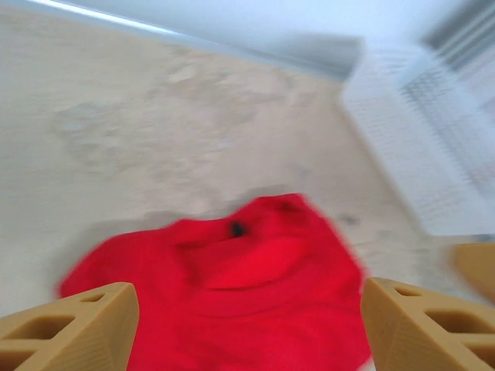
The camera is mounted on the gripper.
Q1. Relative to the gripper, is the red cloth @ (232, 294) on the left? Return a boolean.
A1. True

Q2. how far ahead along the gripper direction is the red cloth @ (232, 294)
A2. Around 10.7 centimetres.

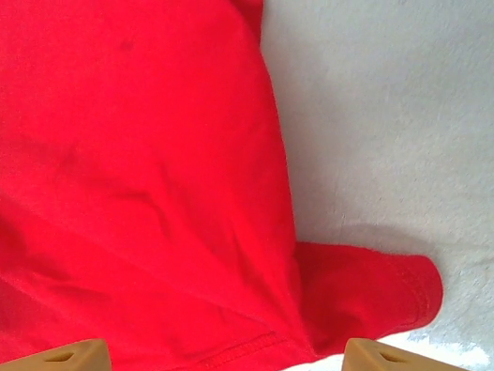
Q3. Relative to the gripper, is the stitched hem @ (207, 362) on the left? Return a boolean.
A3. True

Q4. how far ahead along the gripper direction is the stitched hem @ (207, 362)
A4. Around 8.8 centimetres.

